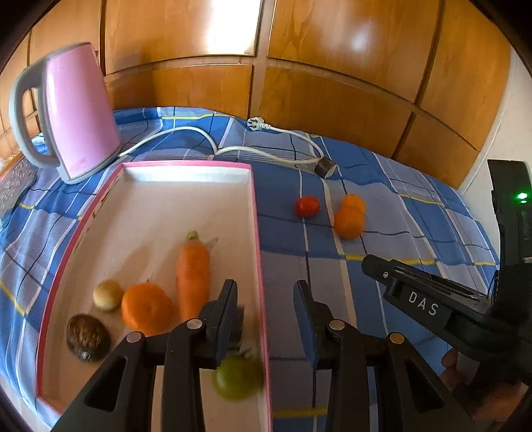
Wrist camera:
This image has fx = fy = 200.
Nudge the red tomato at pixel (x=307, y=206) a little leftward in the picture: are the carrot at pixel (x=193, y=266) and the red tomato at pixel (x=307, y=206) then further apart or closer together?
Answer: closer together
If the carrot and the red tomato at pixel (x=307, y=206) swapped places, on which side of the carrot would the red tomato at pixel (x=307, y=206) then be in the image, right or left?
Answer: left
